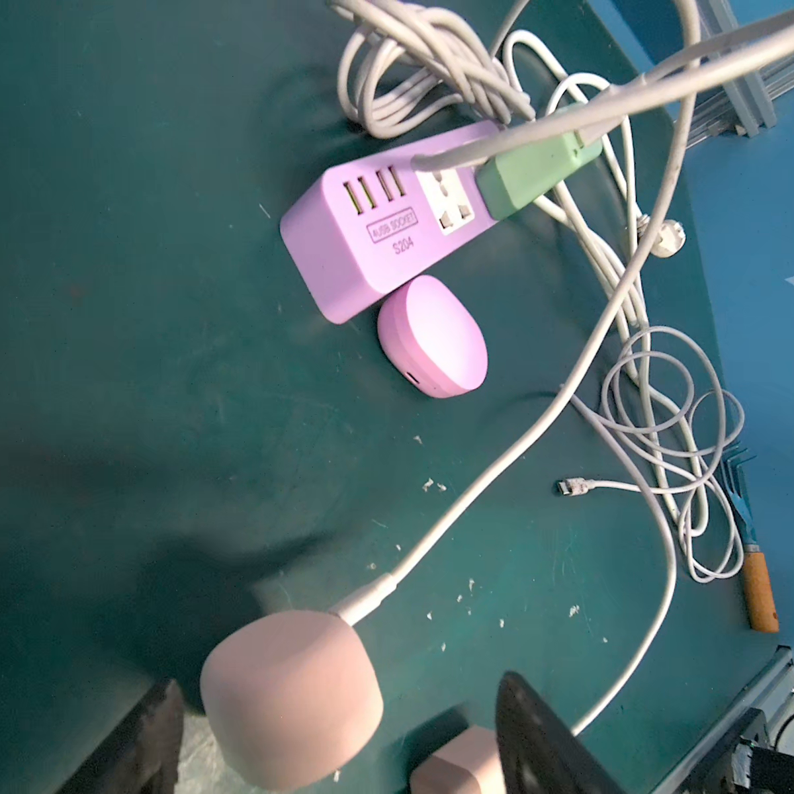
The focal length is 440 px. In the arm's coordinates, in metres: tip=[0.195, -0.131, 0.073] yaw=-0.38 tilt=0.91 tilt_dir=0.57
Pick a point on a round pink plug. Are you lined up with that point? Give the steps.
Round pink plug: at (294, 699)
Going straight down, the gripper lands at: (281, 661)
Error right in the image: about 0.002 m
Error up in the image: about -0.008 m
Image right, in the arm's axes = (cos(yaw), sin(yaw)) = (cos(-0.38), sin(-0.38)) = (0.929, -0.371)
Image up, in the arm's axes = (-sin(yaw), cos(yaw)) = (0.371, 0.929)
Move = error right * image right + error up * image up = 0.002 * (0.929, -0.371) + (-0.008) * (0.371, 0.929) = (-0.001, -0.008) m
New position = tip + move = (0.195, -0.131) + (-0.001, -0.008) = (0.194, -0.139) m
Length of the move = sqrt((-0.001)^2 + (-0.008)^2) = 0.008 m
Lined up (within 0.02 m)? 0.008 < 0.02, so yes
